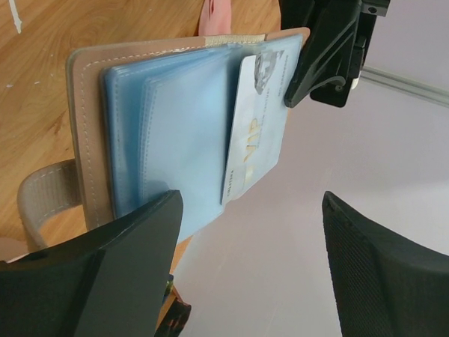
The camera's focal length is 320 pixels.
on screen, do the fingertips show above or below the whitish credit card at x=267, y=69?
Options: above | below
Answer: below
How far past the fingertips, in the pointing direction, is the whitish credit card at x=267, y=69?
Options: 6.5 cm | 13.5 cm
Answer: 6.5 cm
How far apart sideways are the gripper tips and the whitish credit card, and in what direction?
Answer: Right: 0.9 cm
